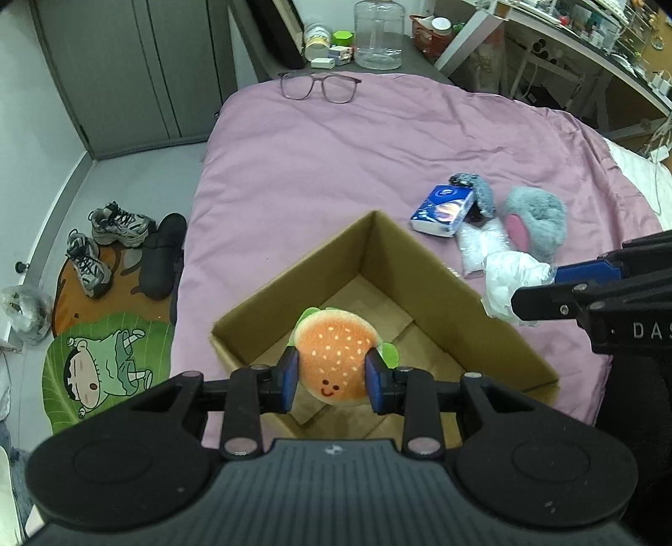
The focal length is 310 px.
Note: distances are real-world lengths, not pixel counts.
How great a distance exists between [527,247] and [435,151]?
0.201 metres

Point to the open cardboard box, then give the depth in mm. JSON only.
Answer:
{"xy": [402, 269], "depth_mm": 252}

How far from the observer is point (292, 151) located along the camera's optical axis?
1.298ft

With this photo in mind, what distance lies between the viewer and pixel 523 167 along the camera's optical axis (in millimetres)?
418

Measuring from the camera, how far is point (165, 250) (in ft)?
2.582

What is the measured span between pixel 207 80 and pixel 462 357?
3.871ft

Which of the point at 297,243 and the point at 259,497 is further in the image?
the point at 297,243

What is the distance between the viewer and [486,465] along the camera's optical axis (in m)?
0.048

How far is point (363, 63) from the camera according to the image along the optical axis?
0.617m

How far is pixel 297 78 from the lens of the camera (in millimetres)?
458

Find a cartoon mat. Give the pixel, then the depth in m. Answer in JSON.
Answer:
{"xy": [105, 365], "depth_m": 0.669}

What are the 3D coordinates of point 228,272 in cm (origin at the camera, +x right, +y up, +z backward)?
(-10.6, 0.7, -30.6)

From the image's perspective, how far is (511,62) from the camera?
0.738 m

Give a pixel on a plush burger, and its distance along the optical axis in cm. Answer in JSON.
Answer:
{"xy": [336, 358], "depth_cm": 14.4}

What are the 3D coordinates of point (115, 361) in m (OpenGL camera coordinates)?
(-0.590, -0.223, -0.679)

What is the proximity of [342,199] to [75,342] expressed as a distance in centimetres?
89.4

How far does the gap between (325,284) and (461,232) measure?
17.7 centimetres

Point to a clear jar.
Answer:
[378,33]

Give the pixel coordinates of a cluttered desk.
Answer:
(588,38)

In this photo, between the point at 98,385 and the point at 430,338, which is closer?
the point at 430,338

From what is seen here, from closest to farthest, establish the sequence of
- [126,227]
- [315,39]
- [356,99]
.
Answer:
[356,99]
[315,39]
[126,227]

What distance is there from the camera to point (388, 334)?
0.921ft
